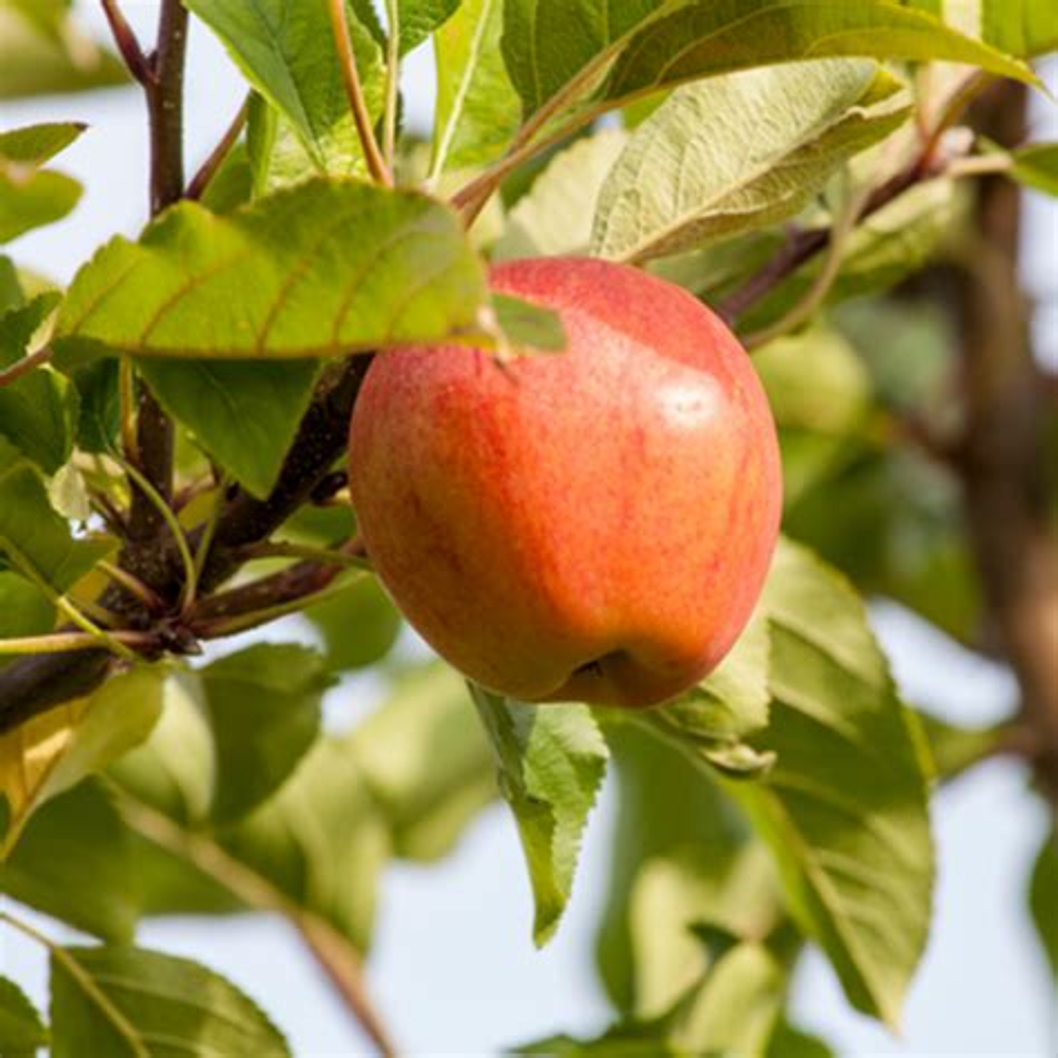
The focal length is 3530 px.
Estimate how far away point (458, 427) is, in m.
0.561
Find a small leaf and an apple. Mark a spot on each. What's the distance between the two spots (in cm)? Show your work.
Small leaf: at (284, 280), depth ~ 53.5 cm
Apple: at (574, 489), depth ~ 56.0 cm
Gap in the image plane ~ 5.4 cm
Depth gap = 56.0 - 53.5 = 2.5 cm
Total distance = sqrt(gap in the image plane**2 + depth gap**2) = sqrt(5.4**2 + 2.5**2) = 6.0 cm
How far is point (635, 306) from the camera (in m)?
0.580
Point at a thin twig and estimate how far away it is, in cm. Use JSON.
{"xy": [217, 155], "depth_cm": 61.2}
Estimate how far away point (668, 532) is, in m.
0.568
